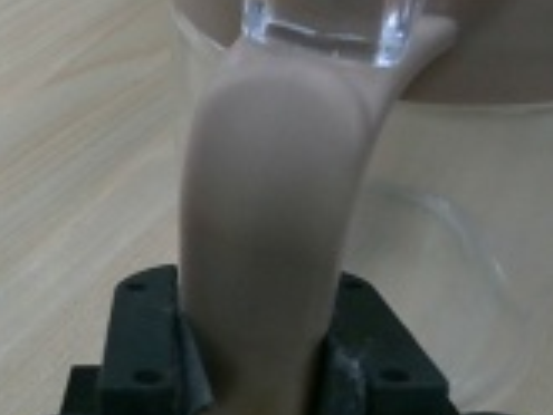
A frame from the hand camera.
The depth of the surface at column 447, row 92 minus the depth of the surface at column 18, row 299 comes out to -72 mm.
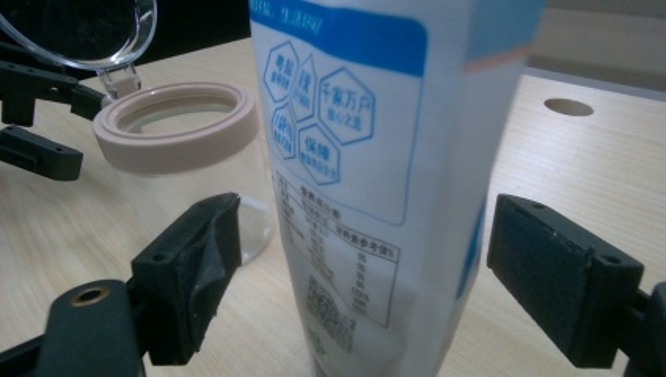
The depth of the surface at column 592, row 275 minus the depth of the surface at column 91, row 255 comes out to -156 mm.
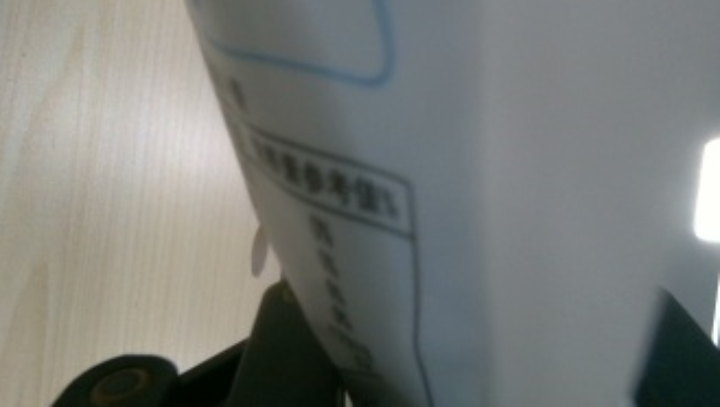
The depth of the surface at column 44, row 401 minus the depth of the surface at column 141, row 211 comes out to -48 mm.
